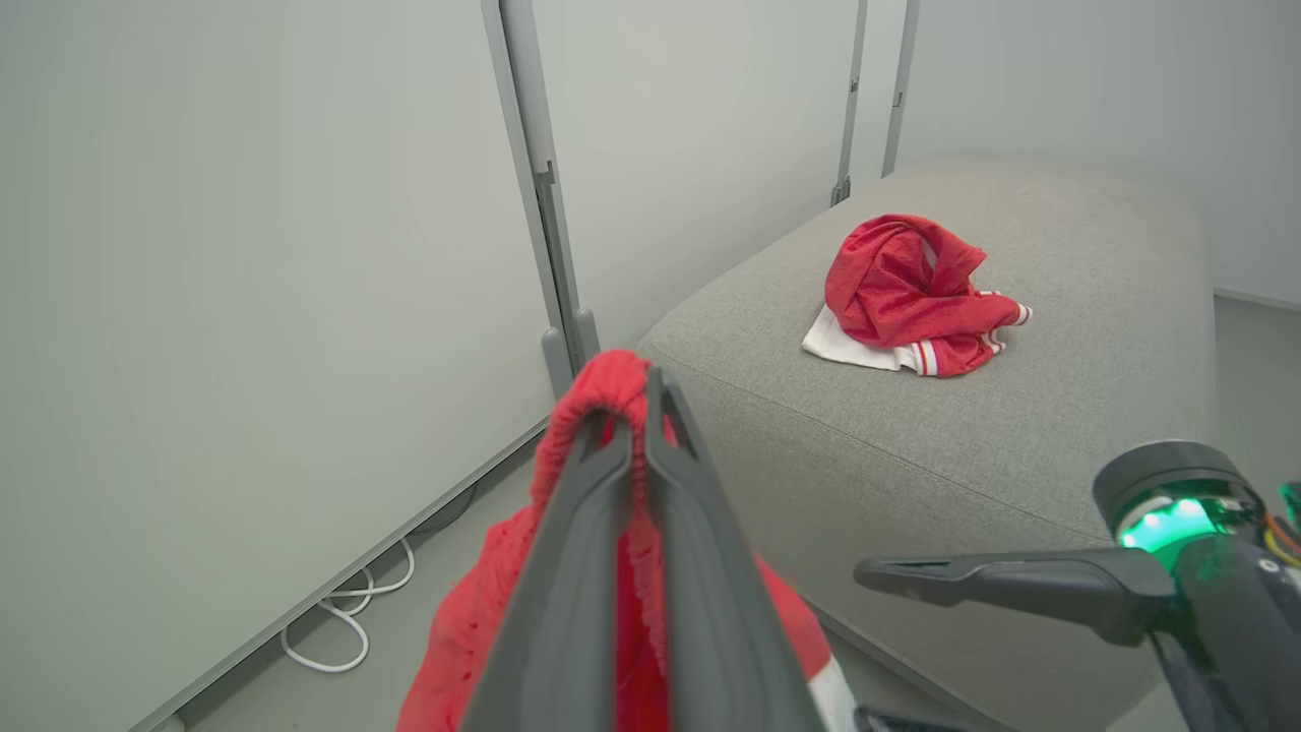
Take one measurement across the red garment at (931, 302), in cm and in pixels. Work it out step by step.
True size ≈ 18.4 cm
Opposite edges: (841, 248), (1002, 345)
Size in pixels = √((1002 - 841)² + (345 - 248)²) = 188 px
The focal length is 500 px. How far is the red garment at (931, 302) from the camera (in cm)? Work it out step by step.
Depth = focal length · true size / size in pixels = 500 · 18.4 / 188 = 48.9 cm
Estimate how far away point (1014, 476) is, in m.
0.374
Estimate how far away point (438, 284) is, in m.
0.662
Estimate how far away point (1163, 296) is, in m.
0.536
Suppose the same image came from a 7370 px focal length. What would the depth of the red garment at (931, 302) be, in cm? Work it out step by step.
Depth = focal length · true size / size in pixels = 7370 · 18.4 / 188 = 721.3 cm
